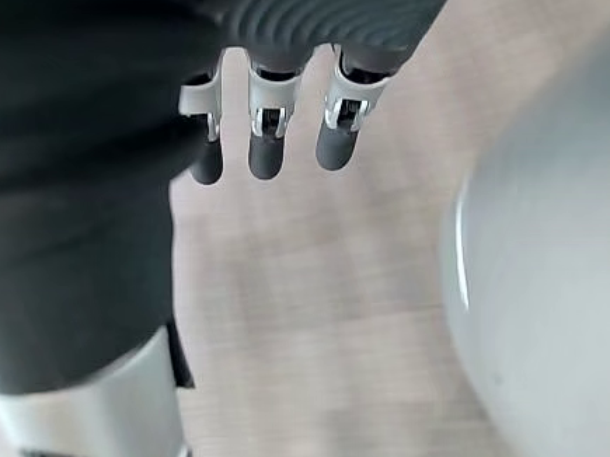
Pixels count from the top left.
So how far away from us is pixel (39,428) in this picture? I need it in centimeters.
6.1 cm.

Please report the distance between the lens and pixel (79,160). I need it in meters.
0.048 m.

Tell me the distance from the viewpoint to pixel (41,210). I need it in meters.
0.047 m.

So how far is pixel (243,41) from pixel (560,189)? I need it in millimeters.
124 mm.

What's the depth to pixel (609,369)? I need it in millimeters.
108 mm.

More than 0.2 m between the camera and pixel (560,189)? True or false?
False.

